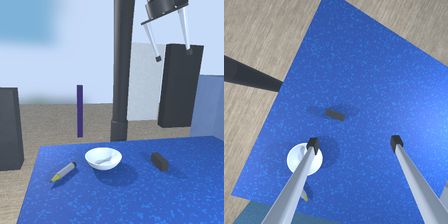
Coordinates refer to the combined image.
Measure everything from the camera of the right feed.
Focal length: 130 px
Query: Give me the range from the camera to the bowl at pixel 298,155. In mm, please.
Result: About 474 millimetres
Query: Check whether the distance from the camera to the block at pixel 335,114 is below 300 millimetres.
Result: No
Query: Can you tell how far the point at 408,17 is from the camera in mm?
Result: About 1250 millimetres
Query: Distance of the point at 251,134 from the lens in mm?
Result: About 1266 millimetres
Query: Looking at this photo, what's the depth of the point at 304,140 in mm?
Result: About 475 millimetres
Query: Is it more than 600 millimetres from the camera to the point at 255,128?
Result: Yes
